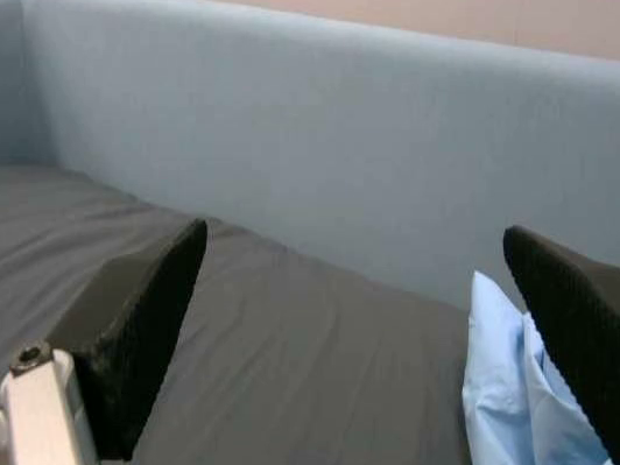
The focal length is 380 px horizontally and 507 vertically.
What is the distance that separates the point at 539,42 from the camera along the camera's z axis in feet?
2.372

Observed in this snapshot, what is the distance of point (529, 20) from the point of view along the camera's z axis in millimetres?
722

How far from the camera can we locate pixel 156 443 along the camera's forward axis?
1.118ft

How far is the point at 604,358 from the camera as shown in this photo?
8.3 cm

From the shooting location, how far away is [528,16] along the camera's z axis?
72.1cm

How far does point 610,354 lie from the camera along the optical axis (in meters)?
0.081

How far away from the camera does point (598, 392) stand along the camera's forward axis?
8.5cm

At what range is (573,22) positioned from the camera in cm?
69.8

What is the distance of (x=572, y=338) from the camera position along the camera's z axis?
0.093 meters
